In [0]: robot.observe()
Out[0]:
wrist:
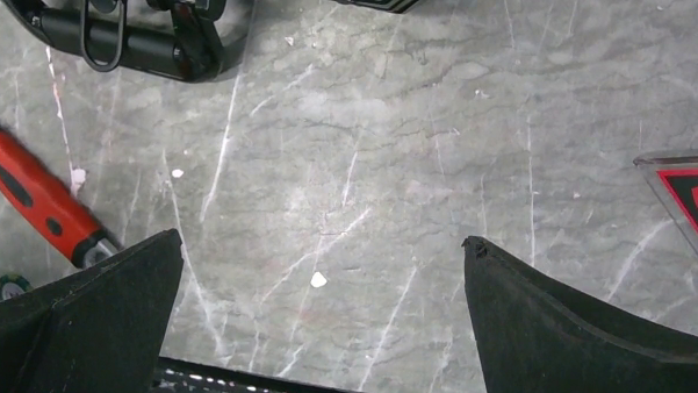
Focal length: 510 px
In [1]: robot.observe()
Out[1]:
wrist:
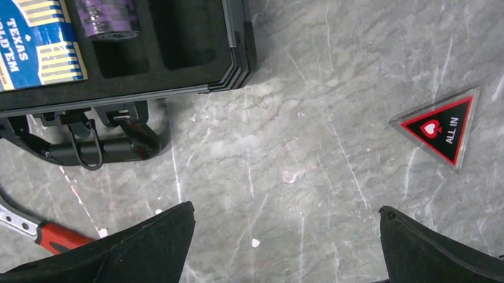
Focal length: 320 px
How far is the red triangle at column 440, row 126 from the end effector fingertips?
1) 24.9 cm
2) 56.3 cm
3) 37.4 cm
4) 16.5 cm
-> 4
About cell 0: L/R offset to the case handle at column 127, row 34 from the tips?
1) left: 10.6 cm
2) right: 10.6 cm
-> 1
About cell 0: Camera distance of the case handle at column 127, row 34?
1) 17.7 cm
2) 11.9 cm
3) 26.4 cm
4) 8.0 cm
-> 3
